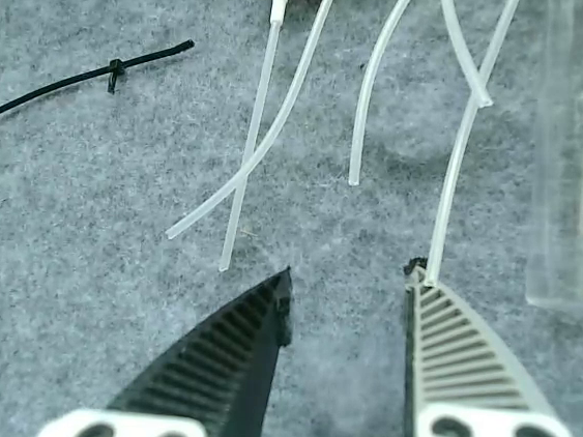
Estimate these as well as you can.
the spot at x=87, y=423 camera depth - 77 mm
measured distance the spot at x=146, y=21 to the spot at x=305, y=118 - 81 mm
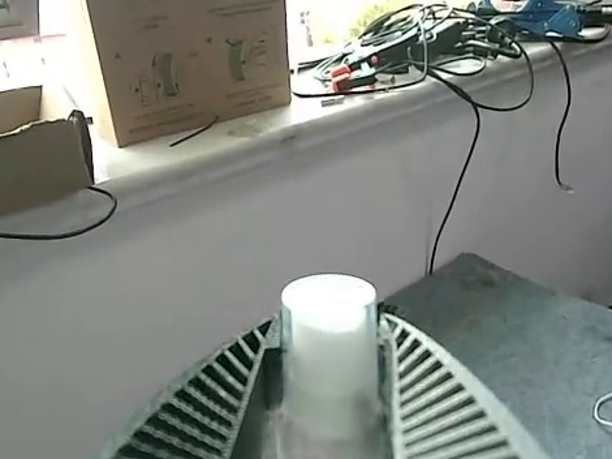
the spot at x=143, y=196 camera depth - 463 mm
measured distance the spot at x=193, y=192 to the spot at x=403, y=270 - 324 mm
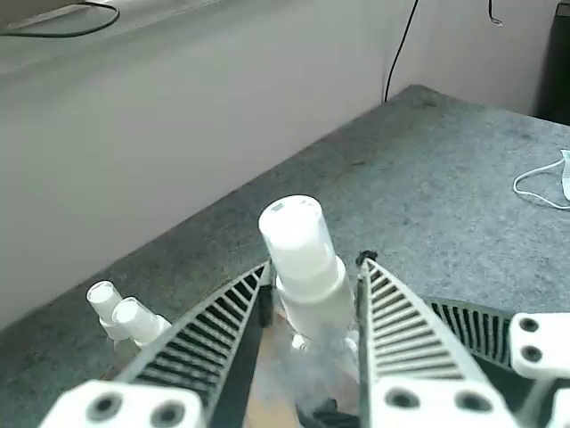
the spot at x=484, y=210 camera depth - 458 mm
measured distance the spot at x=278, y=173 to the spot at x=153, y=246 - 200 mm
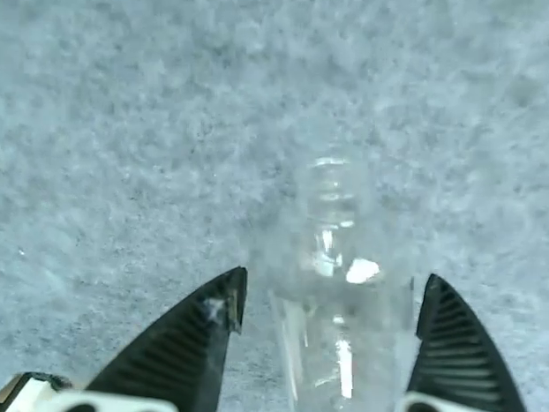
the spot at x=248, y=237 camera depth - 139 mm
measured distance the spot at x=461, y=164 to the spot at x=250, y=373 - 123 mm
